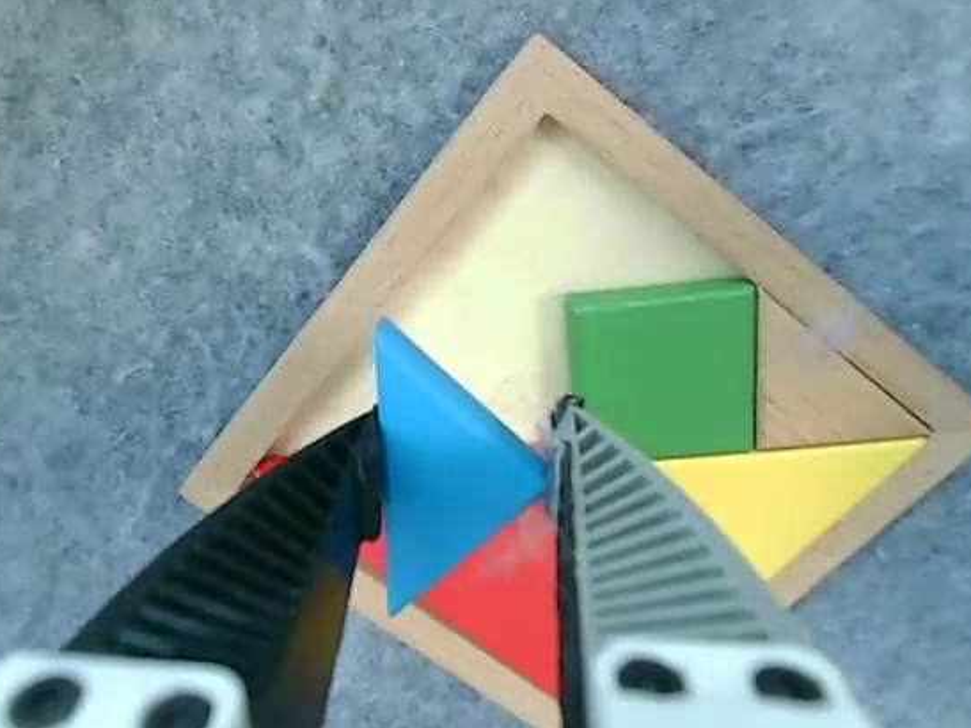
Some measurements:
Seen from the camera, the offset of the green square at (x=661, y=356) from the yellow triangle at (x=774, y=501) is 2.6 centimeters to the left, 3.0 centimeters up and 0.9 centimeters back.
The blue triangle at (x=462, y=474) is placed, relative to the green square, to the left in this shot.
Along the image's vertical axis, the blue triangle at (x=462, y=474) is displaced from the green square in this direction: down.
